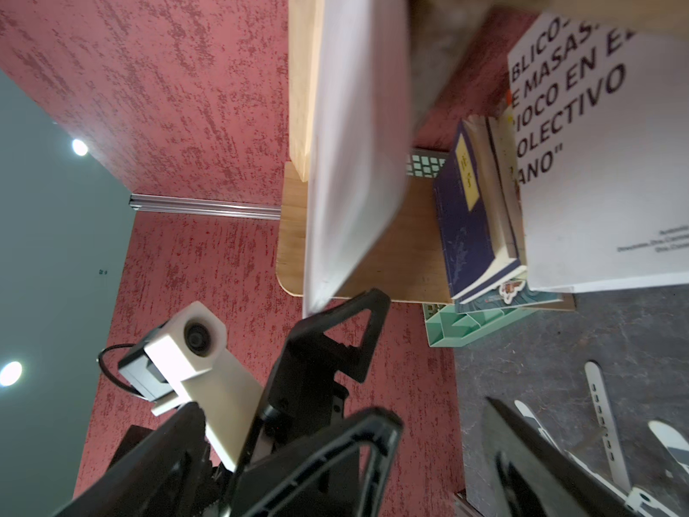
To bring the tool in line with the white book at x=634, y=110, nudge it right.
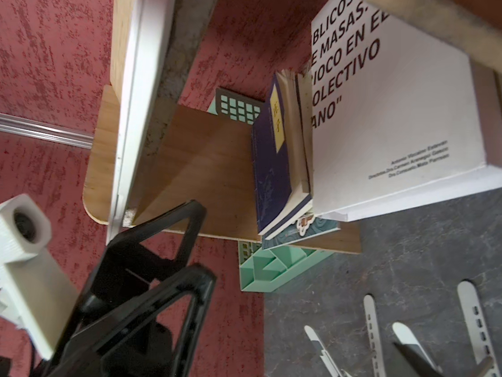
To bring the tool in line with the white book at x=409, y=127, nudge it right.
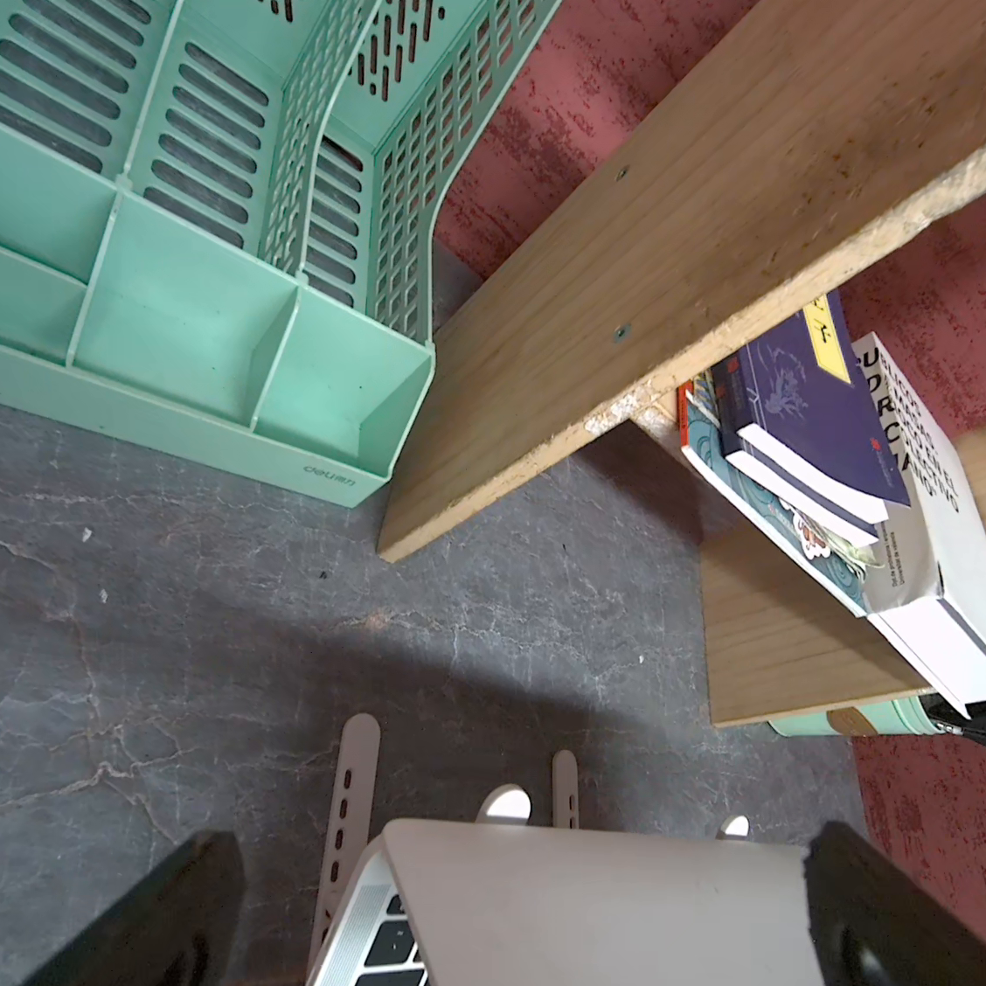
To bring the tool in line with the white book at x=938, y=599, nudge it right.
